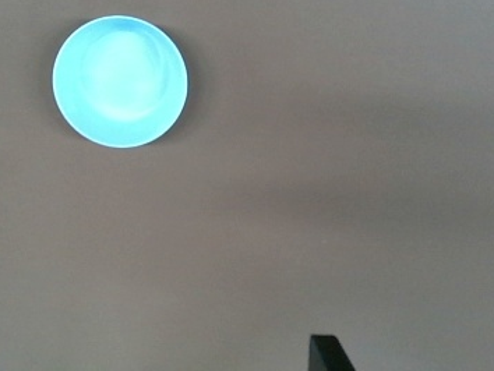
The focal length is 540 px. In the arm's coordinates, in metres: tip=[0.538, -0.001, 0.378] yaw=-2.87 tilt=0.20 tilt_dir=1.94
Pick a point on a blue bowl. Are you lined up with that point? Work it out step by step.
Blue bowl: at (119, 80)
Going straight down, the gripper lands at: (167, 94)
Error right in the picture ~ -0.046 m
Error up in the picture ~ 0.013 m
Picture right, in the arm's axes = (cos(yaw), sin(yaw)) = (cos(-2.87), sin(-2.87)) = (-0.963, -0.268)
Picture up, in the arm's axes = (-sin(yaw), cos(yaw)) = (0.268, -0.963)
Move = error right * picture right + error up * picture up = -0.046 * (-0.963, -0.268) + 0.013 * (0.268, -0.963) = (0.048, 0.000) m
Goal = tip + move = (0.538, -0.001) + (0.048, 0.000) = (0.586, -0.001) m
Length of the move = sqrt(0.048**2 + 0.000**2) = 0.048 m
Lined up (within 0.02 m)? 0.048 >= 0.02, so no
